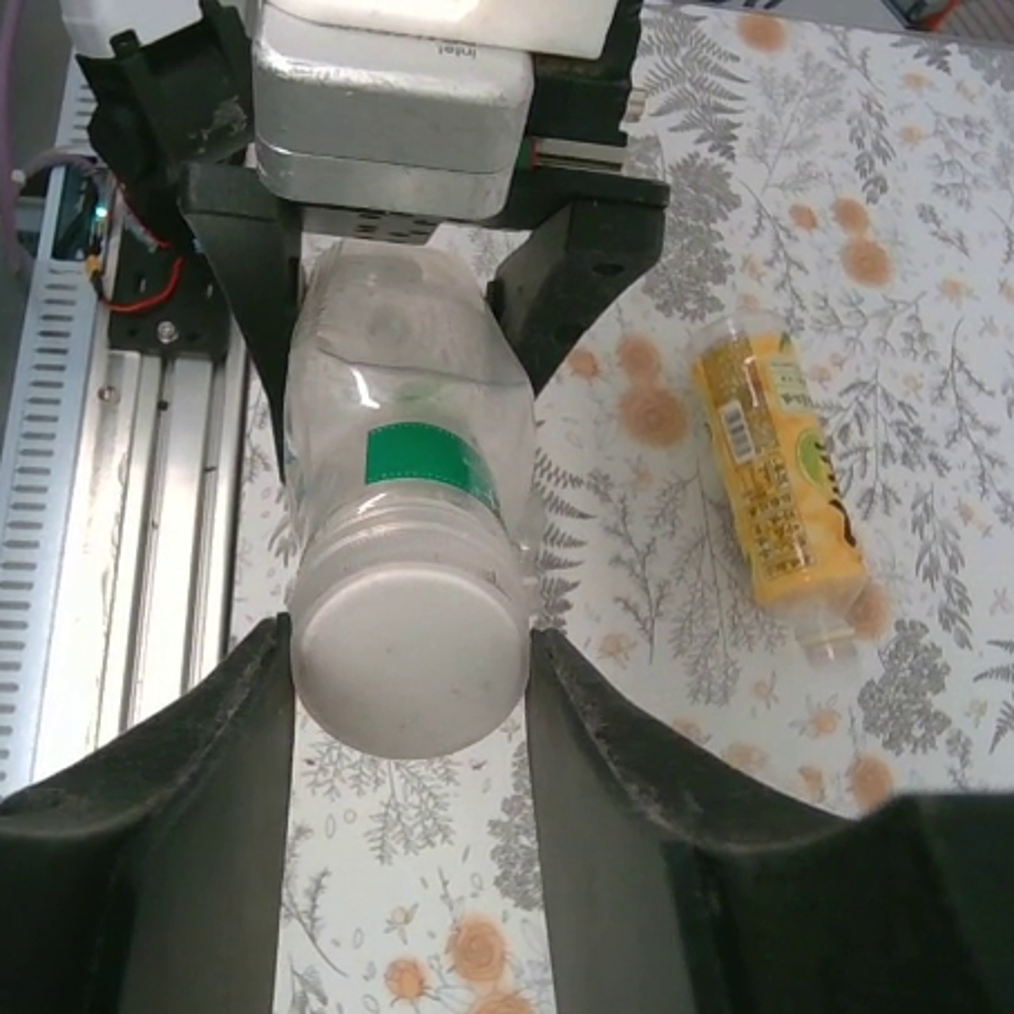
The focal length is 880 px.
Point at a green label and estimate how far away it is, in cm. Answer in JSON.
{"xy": [427, 472], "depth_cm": 16.4}
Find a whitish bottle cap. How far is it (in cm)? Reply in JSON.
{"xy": [403, 653], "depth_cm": 14.0}
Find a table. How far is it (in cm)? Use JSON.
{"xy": [948, 425], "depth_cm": 59.6}
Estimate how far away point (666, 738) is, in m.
0.095
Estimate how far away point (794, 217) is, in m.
0.635
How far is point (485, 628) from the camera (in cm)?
13.9
